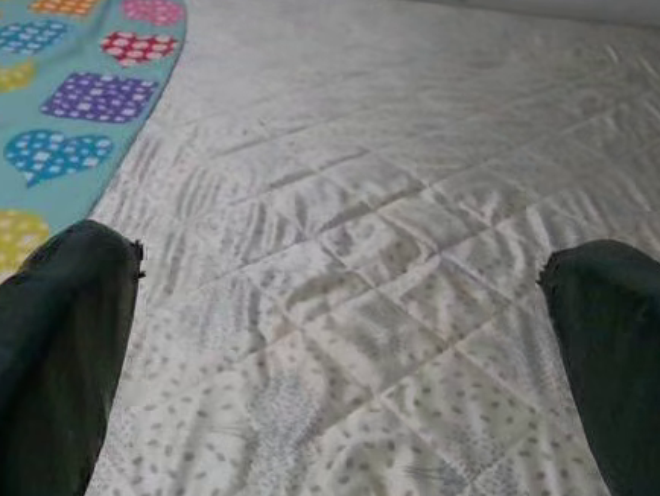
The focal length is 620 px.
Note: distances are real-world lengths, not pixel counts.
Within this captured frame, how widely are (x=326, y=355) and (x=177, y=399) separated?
132 mm

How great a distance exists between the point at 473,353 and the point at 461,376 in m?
0.031

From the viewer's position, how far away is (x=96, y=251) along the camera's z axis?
8.5 centimetres

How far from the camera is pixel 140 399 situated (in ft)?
1.577

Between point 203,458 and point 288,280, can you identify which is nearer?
point 203,458

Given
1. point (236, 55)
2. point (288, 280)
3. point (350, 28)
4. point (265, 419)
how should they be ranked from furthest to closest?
point (350, 28), point (236, 55), point (288, 280), point (265, 419)

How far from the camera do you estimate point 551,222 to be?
0.735m

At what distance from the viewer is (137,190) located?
0.686 meters

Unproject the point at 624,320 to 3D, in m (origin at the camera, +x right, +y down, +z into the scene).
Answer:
(0.039, 0.010, 0.084)

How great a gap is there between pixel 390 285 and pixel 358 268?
3.8 centimetres

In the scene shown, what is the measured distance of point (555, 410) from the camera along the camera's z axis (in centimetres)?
52.4

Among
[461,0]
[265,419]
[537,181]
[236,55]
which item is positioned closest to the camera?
[265,419]

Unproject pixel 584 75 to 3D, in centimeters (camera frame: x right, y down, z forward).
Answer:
(45.0, -30.6, 110.7)

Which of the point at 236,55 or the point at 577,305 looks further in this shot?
the point at 236,55

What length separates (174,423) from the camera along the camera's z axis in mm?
468

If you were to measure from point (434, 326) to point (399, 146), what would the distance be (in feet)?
1.068

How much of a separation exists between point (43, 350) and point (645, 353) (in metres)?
0.071

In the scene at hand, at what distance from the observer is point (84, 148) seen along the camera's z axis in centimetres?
73.4

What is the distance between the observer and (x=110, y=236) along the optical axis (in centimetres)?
9.2

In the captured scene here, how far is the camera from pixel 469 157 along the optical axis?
2.730 ft

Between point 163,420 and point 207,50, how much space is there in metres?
0.706

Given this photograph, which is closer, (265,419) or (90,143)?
(265,419)

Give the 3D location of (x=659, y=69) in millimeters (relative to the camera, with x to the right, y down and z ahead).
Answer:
(607, -331, 1163)
